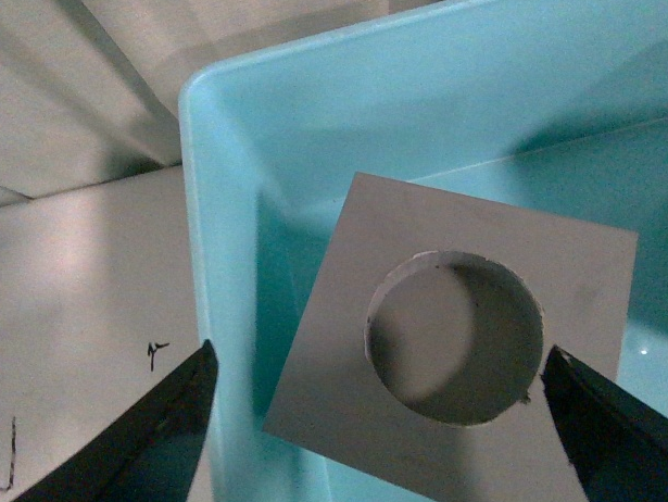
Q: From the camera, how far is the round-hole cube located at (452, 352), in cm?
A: I'd estimate 12.8 cm.
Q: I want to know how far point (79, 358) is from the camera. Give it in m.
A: 0.232 m.
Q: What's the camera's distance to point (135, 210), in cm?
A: About 26.3 cm.
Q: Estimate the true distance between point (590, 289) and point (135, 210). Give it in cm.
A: Around 24.2 cm.
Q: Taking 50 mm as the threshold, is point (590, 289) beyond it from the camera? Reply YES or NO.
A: YES
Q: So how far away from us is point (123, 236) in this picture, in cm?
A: 25.7 cm or so.
